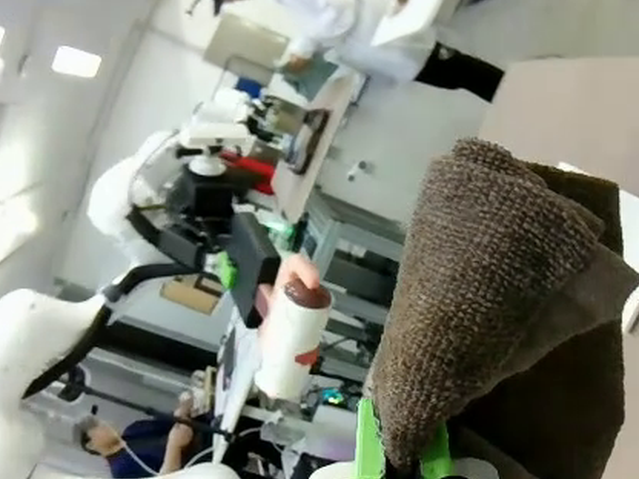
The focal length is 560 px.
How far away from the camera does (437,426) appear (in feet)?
0.363

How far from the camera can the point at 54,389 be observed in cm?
204.0

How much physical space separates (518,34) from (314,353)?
9.187ft

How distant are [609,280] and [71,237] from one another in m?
5.697

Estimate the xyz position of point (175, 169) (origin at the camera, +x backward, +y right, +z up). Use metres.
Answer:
(-0.657, -0.172, 0.084)

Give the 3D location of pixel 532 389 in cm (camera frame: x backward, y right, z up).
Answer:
(-13.0, 5.3, -3.7)

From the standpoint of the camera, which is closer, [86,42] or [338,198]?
[338,198]

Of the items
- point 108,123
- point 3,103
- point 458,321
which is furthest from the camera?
point 108,123

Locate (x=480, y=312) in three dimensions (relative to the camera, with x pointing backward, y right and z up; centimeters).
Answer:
(-10.6, 3.1, -1.4)

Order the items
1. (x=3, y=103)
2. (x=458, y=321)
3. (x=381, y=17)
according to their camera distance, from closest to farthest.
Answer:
(x=458, y=321), (x=381, y=17), (x=3, y=103)

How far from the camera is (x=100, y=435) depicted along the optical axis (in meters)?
2.656

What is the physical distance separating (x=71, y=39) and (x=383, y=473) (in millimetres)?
4145

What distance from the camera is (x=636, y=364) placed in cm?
39.3

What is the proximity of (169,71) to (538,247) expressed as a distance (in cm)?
514.5

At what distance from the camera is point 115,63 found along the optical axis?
4.740m

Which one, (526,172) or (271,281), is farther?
(271,281)

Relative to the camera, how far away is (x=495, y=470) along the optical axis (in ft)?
0.332

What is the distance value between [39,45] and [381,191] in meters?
2.324

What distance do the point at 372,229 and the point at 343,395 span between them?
2.398 feet

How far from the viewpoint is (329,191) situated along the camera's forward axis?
259.5 cm

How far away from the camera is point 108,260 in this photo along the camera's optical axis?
17.338 ft

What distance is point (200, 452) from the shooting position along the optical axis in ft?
8.384

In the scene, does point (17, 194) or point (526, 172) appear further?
point (17, 194)
